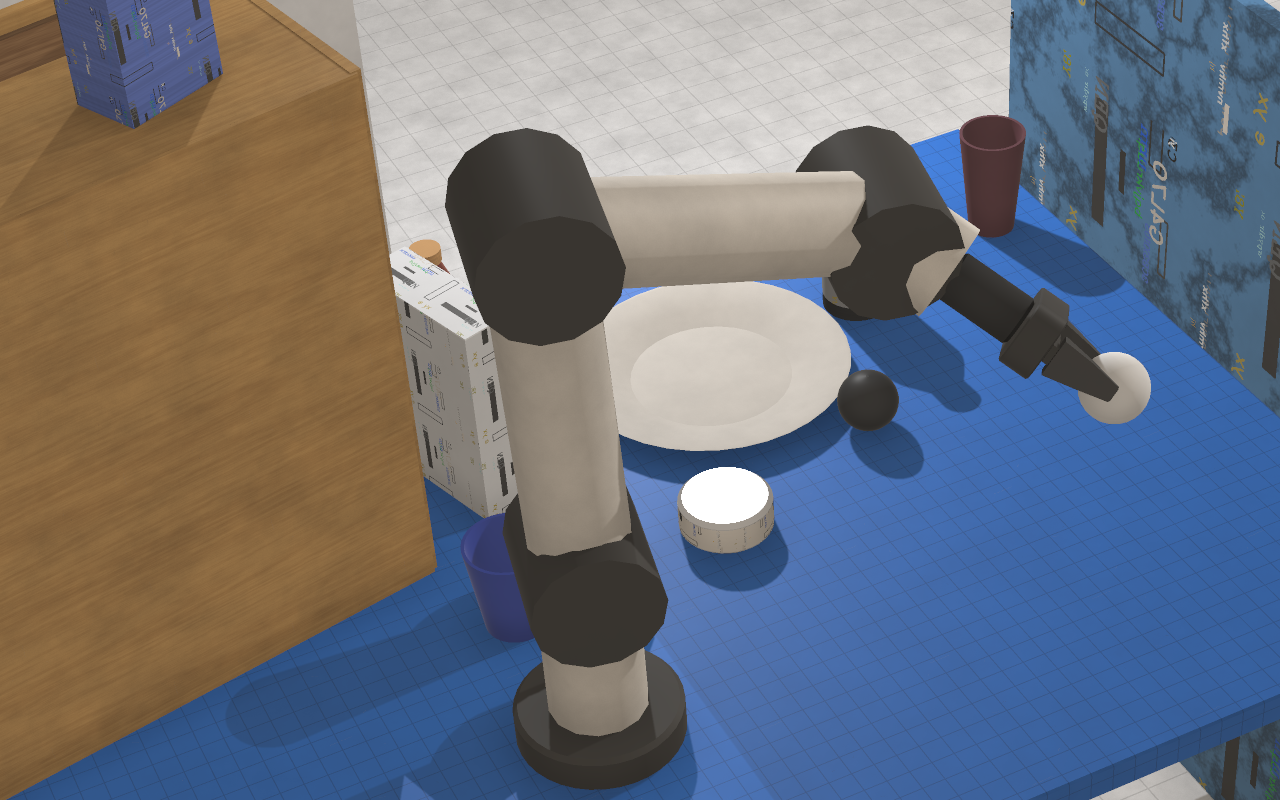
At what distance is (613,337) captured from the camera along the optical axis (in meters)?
2.601

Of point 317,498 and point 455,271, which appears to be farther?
point 455,271

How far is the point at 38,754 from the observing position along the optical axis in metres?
2.186

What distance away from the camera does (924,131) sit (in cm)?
408.8

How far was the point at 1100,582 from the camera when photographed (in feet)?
7.553

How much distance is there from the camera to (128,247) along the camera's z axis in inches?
78.74

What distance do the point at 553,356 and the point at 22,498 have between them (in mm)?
446

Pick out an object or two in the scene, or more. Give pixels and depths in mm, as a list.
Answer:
- can [725, 510]: 2356 mm
- ball [868, 400]: 2446 mm

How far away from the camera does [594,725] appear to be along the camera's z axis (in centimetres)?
214.3

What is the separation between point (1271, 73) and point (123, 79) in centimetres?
104.6

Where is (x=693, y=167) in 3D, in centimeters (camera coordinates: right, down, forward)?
(8.1, -35.1, 405.4)

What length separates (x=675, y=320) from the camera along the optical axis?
8.611 ft

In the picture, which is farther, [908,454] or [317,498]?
[908,454]

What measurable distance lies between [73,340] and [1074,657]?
85.6 cm

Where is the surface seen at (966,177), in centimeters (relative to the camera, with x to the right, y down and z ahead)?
(32.6, -22.2, 268.0)

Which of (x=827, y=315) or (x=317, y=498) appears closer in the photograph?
(x=317, y=498)

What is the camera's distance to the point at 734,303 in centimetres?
263.3

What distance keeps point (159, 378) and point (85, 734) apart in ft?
1.083
